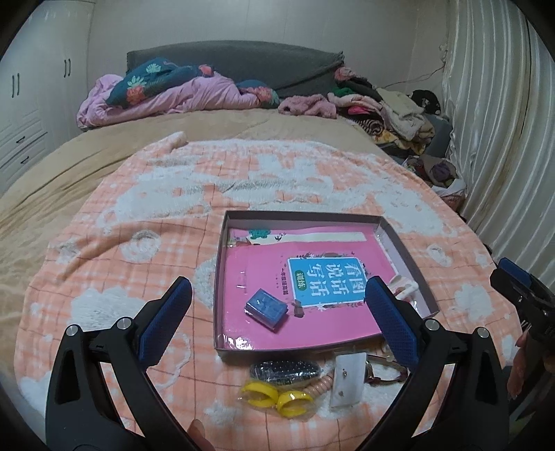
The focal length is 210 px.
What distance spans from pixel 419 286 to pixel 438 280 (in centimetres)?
8.5

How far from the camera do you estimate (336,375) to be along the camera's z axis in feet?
0.571

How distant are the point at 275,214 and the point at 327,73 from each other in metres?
1.959

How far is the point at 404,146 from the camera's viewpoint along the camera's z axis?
1.498 m

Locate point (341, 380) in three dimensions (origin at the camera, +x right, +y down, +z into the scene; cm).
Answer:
(6.9, 16.8, 17.2)

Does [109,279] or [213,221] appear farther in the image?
[213,221]

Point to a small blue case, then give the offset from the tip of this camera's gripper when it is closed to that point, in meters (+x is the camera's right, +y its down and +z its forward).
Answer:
(266,308), offset (-0.012, 0.065, 0.100)

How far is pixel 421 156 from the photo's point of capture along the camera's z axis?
4.602 ft

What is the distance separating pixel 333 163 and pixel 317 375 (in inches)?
25.13

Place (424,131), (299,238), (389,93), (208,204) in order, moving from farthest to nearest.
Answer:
(389,93) → (424,131) → (208,204) → (299,238)

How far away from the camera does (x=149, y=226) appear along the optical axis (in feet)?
1.039

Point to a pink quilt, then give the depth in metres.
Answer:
[180,93], 1.112 metres

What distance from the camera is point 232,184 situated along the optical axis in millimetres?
473

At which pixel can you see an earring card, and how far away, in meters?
[348,378], 0.174 meters

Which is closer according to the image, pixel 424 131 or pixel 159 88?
pixel 159 88

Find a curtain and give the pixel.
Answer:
(500, 138)

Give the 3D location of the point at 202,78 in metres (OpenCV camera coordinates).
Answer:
(-0.504, -0.964, 1.145)

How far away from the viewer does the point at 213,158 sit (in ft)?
1.952

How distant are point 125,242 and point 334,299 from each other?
1.137 feet

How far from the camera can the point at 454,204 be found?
3.904 feet

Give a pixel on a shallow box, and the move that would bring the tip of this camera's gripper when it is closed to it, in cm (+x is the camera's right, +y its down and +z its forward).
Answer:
(219,277), offset (-7.2, 3.6, 12.5)

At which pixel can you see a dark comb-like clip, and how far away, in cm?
(285, 369), 17.9 cm

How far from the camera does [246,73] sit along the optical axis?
1587 millimetres
